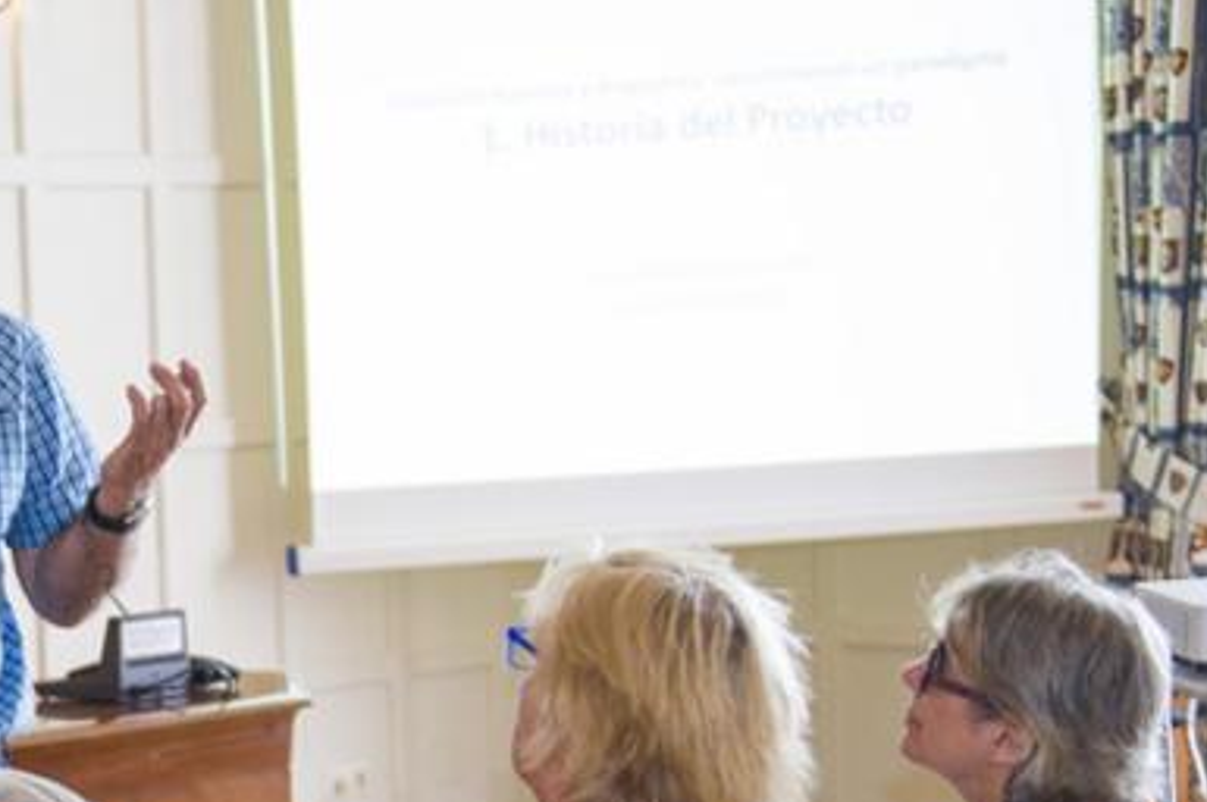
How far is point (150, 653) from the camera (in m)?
4.324
